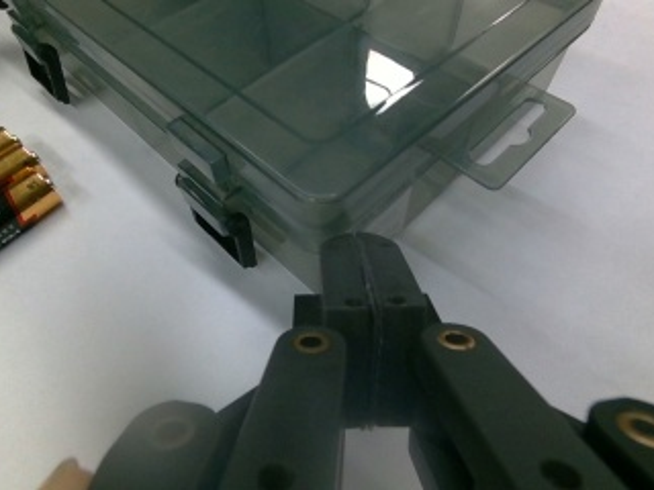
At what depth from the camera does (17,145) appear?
156 millimetres

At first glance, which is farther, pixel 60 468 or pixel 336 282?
pixel 60 468

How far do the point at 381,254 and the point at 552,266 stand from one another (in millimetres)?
75

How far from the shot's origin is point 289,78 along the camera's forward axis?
12.6 cm

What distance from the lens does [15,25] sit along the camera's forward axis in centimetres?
16.7

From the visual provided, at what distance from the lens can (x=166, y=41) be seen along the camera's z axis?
13.7 centimetres

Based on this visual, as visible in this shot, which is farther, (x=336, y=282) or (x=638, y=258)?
(x=638, y=258)

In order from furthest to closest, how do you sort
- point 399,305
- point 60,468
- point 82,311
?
point 82,311
point 60,468
point 399,305

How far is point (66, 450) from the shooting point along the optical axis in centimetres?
11.2

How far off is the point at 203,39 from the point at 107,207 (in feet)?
0.218

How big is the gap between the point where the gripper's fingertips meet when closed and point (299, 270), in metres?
0.023

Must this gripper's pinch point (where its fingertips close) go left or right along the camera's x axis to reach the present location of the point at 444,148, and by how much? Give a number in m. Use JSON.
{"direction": "right", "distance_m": 0.026}

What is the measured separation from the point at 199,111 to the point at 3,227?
0.082 meters

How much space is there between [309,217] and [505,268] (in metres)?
0.070

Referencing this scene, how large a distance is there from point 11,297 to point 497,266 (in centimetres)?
15.2

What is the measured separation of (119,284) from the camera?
13.8cm

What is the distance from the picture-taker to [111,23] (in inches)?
5.61

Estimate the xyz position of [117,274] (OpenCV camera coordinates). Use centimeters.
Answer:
(-6.7, 0.9, 14.0)

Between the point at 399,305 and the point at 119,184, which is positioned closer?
the point at 399,305

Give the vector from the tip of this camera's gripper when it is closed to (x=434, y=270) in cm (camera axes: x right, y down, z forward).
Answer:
(2.7, 0.1, 2.6)

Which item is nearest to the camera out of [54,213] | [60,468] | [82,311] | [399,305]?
[399,305]

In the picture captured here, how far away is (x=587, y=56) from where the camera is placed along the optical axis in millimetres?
192

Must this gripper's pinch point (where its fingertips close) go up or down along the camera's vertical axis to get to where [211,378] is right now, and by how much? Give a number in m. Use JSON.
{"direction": "down", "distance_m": 0.030}

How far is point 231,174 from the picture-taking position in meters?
0.114

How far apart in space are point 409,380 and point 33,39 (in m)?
0.181

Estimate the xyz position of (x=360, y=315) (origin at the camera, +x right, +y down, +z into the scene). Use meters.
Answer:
(0.006, 0.012, 0.076)

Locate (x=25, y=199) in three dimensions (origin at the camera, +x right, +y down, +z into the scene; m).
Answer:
(-0.101, -0.015, 0.146)
